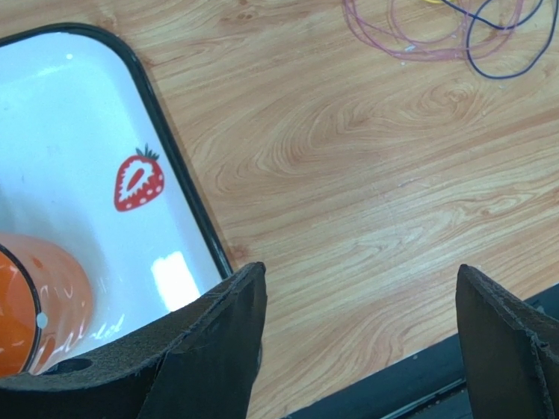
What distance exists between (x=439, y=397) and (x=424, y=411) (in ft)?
0.05

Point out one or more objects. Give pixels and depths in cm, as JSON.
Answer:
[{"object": "strawberry-print tray", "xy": [47, 133], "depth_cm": 33.6}, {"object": "table", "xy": [372, 166], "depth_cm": 34.9}]

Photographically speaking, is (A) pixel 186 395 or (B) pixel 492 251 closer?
(A) pixel 186 395

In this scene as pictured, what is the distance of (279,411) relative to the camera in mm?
332

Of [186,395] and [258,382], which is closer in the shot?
[186,395]

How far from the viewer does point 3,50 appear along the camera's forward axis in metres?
0.33

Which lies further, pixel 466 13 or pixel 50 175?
pixel 466 13

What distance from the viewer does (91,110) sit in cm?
33.8

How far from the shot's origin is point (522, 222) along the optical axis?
351 millimetres

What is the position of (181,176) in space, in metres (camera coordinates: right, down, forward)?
(-0.061, -0.021, 0.328)

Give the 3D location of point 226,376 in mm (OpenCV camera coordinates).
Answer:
(-11, 36, 108)

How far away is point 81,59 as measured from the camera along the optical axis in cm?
33.5

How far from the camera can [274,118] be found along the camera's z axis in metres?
0.35

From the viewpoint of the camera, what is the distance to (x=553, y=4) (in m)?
0.37

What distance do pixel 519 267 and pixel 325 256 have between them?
0.15 metres

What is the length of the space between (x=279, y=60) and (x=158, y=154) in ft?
0.35

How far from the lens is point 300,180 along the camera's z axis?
13.61 inches

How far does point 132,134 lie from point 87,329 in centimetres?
12.8
